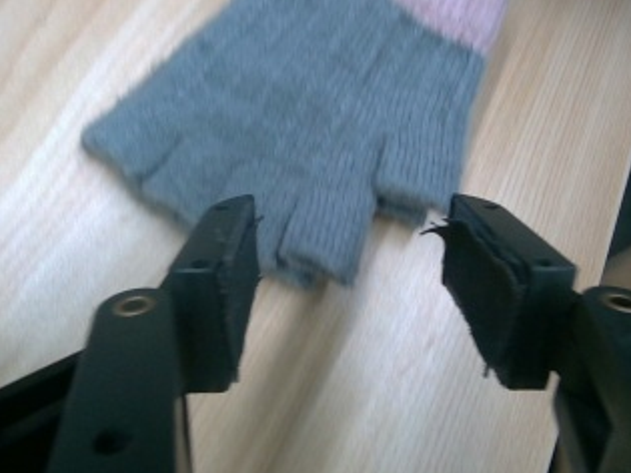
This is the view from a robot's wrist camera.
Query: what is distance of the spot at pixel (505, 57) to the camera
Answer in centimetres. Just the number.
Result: 19.2
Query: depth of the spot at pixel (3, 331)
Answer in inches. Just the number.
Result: 5.1
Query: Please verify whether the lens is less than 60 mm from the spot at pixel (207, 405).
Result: no
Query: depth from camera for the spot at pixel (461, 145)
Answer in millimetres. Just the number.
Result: 169
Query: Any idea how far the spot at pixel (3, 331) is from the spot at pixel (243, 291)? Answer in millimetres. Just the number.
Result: 89
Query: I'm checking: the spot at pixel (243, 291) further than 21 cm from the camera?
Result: no
